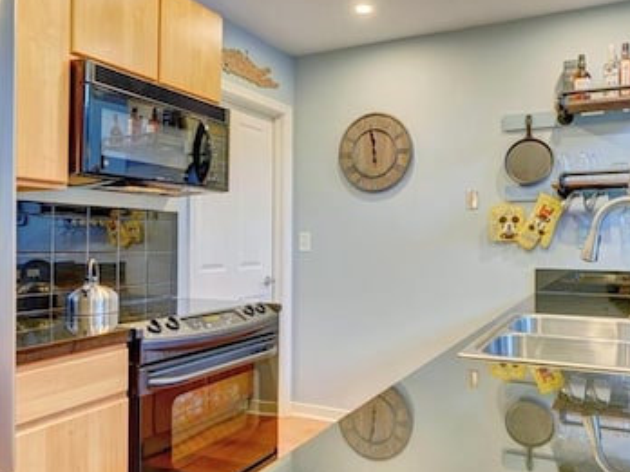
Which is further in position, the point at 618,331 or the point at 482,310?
the point at 482,310

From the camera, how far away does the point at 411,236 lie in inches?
125

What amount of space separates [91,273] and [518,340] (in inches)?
64.5

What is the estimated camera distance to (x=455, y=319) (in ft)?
9.88

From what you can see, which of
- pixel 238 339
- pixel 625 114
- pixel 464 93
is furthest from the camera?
pixel 464 93

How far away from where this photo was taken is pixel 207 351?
1.99m

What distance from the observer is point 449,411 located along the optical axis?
36.9 inches

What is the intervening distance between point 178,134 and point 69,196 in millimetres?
520

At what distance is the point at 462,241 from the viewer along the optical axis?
2994 millimetres

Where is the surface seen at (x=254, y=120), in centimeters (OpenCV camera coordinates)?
(-36, -74, 342)

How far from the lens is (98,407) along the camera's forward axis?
1684 millimetres

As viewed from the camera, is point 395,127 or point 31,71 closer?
point 31,71

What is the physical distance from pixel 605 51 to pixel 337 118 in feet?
5.29

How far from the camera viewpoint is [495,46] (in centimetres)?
290

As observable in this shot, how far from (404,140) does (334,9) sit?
850 millimetres

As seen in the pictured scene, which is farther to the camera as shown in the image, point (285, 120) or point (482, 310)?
point (285, 120)

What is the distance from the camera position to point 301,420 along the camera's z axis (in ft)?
11.5

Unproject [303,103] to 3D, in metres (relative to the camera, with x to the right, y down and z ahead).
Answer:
(-0.06, -0.88, 3.56)

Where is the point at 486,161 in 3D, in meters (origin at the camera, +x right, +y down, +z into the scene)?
(0.99, -0.42, 2.93)

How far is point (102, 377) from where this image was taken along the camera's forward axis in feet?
5.55

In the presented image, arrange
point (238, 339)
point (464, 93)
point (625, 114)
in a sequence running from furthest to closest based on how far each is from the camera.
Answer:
point (464, 93) > point (625, 114) > point (238, 339)

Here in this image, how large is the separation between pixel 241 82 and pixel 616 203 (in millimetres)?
2694

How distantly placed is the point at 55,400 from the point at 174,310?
72cm
